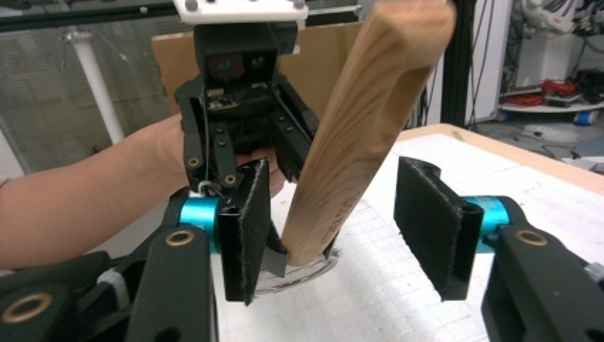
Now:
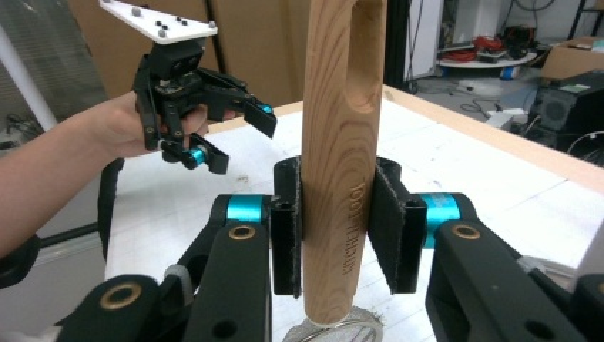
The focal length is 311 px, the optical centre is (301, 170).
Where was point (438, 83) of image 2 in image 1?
[500, 127]
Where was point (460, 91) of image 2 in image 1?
[527, 137]
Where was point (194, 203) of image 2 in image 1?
hidden
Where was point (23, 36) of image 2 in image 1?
[115, 81]
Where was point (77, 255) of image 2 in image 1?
hidden
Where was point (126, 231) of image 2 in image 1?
hidden
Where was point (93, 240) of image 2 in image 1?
hidden
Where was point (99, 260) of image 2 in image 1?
hidden
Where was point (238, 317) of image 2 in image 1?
on the gripper
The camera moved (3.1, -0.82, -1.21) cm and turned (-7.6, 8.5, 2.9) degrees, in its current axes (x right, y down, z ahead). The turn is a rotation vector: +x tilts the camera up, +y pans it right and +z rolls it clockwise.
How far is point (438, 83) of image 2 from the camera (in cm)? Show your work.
In image 1: (500, 127)
Lens distortion: small
Without the rotation = (500, 127) rotated by (7.6, -8.5, -2.9) degrees = (441, 80)
Parallax in x = 441 − 438 = 3 px, too small to triangulate
Depth ≈ 256.6 cm
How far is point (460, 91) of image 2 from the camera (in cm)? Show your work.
In image 1: (527, 137)
Lens distortion: small
Without the rotation = (527, 137) rotated by (7.6, -8.5, -2.9) degrees = (465, 90)
Parallax in x = 465 − 460 = 5 px, too small to triangulate
Depth ≈ 236.2 cm
